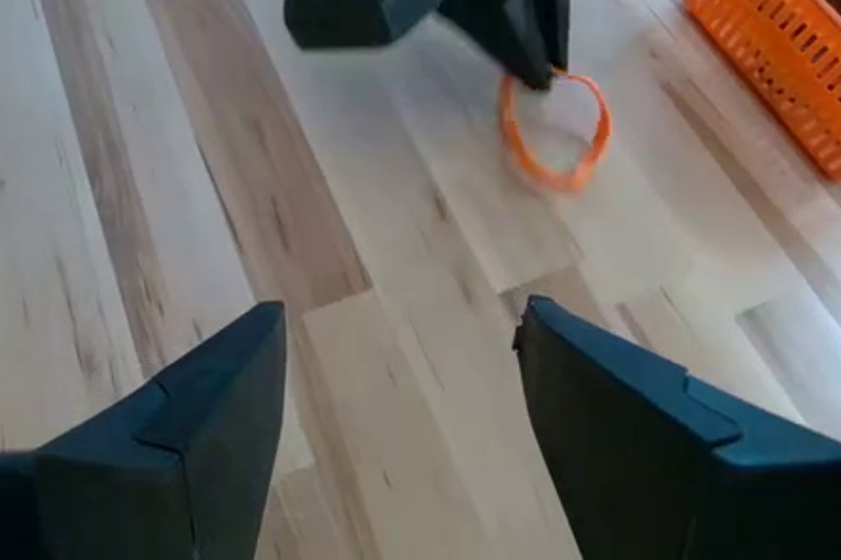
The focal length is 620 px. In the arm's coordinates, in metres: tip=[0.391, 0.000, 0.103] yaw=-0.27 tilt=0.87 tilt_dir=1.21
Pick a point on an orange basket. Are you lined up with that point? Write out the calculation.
Orange basket: at (788, 4)
Going straight down, the gripper lands at: (349, 433)
Error right in the picture ~ 0.191 m
Error up in the picture ~ 0.179 m
Picture right, in the arm's axes = (cos(yaw), sin(yaw)) = (cos(-0.27), sin(-0.27)) = (0.964, -0.267)
Picture up, in the arm's axes = (-sin(yaw), cos(yaw)) = (0.267, 0.964)
Move = error right * picture right + error up * picture up = 0.191 * (0.964, -0.267) + 0.179 * (0.267, 0.964) = (0.232, 0.122) m
Target = tip + move = (0.391, 0.000) + (0.232, 0.122) = (0.623, 0.122) m
Length of the move = sqrt(0.232**2 + 0.122**2) = 0.262 m
Lined up (within 0.02 m)? 0.262 >= 0.02, so no
